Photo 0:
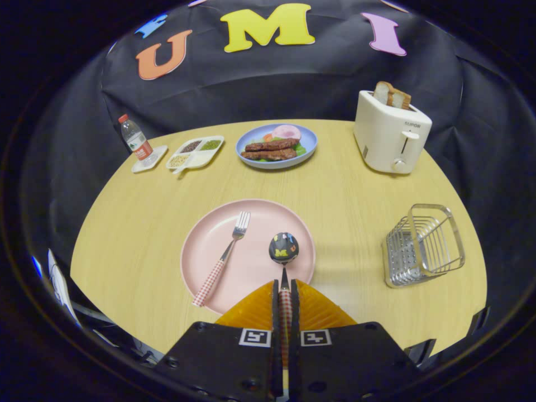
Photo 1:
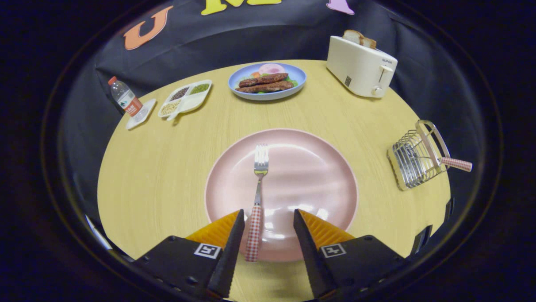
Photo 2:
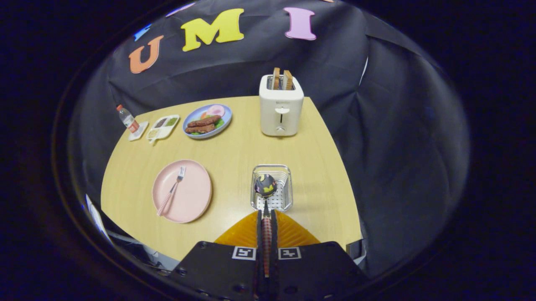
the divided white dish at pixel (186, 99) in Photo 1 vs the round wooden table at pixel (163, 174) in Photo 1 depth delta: 10.3 cm
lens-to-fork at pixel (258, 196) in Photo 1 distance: 18.5 cm
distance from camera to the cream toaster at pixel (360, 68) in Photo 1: 22.7 cm
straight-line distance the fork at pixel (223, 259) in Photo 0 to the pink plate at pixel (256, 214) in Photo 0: 10.7 cm
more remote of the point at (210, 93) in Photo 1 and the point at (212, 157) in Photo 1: the point at (210, 93) in Photo 1
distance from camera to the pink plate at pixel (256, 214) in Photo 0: 31.4 cm
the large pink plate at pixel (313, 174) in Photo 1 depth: 20.1 cm
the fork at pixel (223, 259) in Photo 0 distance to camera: 25.3 cm
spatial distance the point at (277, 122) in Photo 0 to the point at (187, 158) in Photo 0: 33.5 cm
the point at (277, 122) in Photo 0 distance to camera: 58.1 cm
